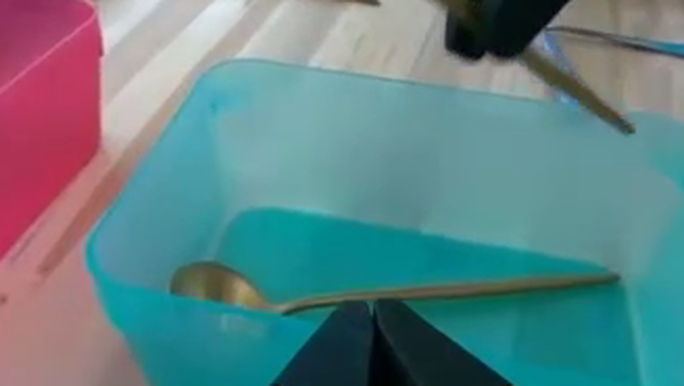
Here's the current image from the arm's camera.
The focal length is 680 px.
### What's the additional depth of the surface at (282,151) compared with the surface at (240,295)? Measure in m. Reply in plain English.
Approximately 0.050 metres.

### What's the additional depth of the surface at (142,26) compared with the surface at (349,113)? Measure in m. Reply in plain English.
Approximately 0.159 metres.

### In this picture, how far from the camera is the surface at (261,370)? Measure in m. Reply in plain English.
It's about 0.186 metres away.

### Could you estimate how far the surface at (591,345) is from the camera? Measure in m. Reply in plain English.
Close to 0.251 metres.

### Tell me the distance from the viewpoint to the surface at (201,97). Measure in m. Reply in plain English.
Its depth is about 0.255 metres.

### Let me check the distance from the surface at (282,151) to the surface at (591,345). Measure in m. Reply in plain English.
Somewhere around 0.143 metres.

